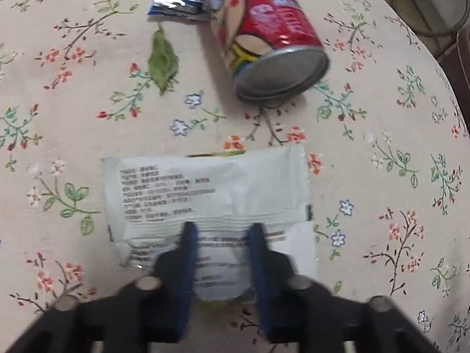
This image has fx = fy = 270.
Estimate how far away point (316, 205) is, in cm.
13.8
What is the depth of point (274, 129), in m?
0.147
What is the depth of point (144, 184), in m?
0.128
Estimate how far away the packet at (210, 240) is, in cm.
13.0
